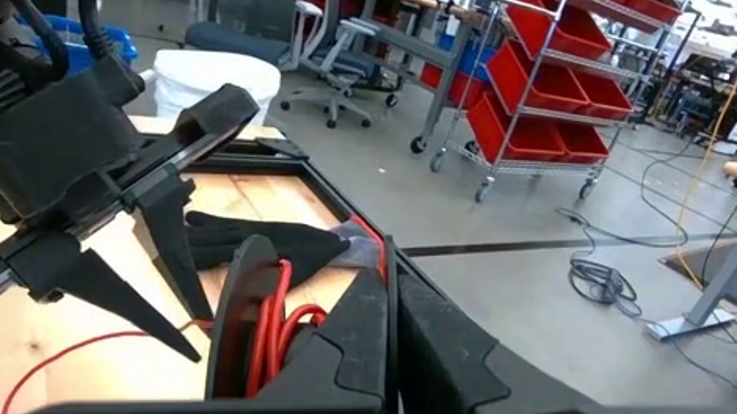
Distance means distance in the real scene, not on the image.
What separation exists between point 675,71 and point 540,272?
392.4 cm

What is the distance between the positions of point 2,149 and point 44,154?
13 mm

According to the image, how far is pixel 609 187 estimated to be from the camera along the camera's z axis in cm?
416.0

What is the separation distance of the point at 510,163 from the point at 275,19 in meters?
1.613

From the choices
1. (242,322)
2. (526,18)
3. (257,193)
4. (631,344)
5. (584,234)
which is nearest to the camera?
(242,322)

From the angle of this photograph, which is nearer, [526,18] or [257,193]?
[257,193]

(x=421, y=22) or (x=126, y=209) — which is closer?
(x=126, y=209)

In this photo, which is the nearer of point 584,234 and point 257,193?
point 257,193

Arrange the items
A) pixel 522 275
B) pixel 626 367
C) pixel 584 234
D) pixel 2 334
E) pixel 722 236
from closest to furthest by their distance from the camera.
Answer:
pixel 2 334 < pixel 626 367 < pixel 522 275 < pixel 584 234 < pixel 722 236

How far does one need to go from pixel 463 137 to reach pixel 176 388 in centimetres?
342.7

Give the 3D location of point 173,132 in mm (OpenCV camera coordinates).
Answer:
(-96, -36, 243)

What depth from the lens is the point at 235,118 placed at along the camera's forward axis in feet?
0.815

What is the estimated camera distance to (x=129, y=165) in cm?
22.7

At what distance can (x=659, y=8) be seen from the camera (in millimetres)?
3115

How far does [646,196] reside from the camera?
13.848ft

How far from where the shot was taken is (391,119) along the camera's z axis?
4098 mm

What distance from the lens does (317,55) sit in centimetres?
348.5

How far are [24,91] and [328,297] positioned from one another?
32.6 centimetres

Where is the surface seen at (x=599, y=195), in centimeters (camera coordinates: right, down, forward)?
(174.3, -8.9, 391.8)

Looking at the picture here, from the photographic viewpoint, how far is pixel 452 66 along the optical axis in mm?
3365

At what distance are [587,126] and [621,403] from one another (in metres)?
2.243

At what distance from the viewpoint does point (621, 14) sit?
3028mm

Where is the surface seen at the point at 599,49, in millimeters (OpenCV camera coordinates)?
(1354, -926, 3039)
